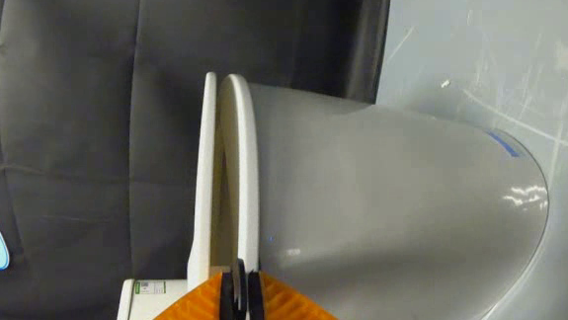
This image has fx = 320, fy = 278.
How far away from the viewer does the spot at [141, 232] sit? Answer in centimeters. Return JSON.
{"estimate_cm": 76.5}

How far away from the viewer does the spot at [55, 19] sit? Answer in centimeters. Return JSON.
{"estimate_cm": 50.6}

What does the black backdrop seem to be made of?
cloth or fabric

Which of the spot at [506, 53] or the spot at [194, 92] is the shorter distance from the camera? Return JSON.
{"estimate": "spot at [506, 53]"}

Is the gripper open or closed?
closed, or nearly so

Report the depth value at the black cloth wall near [110, 69]. Answer in centimeters. Return JSON.
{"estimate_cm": 59.2}

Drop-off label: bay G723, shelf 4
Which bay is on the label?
G723

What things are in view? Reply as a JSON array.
["grey bin with white lid", "black sheet", "grey floor", "orange gripper fingers with black tips", "green label", "blue strip"]

